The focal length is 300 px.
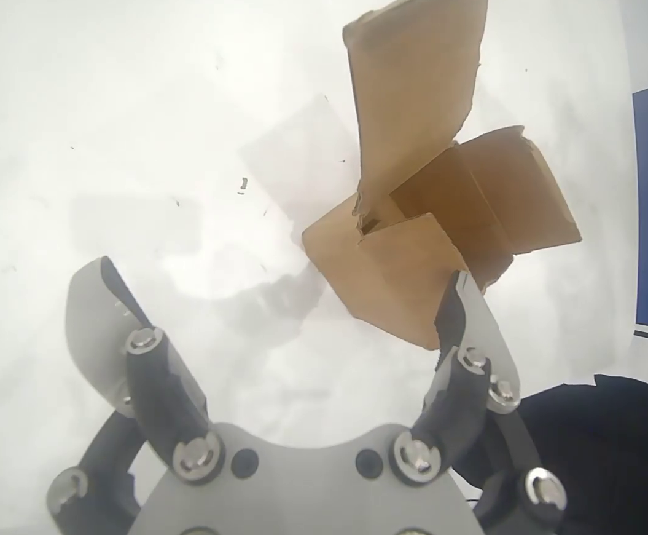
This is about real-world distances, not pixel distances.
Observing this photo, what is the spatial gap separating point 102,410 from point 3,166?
0.502ft

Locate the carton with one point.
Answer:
[421, 229]

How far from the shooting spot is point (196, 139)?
0.183 meters

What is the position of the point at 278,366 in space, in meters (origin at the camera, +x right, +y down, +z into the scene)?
(-0.032, 0.070, 0.209)

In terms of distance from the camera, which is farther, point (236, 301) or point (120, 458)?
point (236, 301)

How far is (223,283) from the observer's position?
0.634ft

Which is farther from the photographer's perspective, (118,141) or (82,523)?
(118,141)

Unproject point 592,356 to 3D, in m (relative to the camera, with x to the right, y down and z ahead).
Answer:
(0.329, 0.109, 0.357)

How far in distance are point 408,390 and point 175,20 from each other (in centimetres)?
32.4

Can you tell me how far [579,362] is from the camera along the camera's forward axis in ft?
1.138

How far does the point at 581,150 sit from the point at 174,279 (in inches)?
17.35

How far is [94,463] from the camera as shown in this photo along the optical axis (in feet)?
0.219

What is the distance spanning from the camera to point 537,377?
318 millimetres

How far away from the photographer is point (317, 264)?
0.691 feet

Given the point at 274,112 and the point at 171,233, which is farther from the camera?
the point at 274,112

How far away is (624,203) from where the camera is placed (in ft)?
1.207

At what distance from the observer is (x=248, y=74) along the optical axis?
193 mm

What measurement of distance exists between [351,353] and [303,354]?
4.0 centimetres
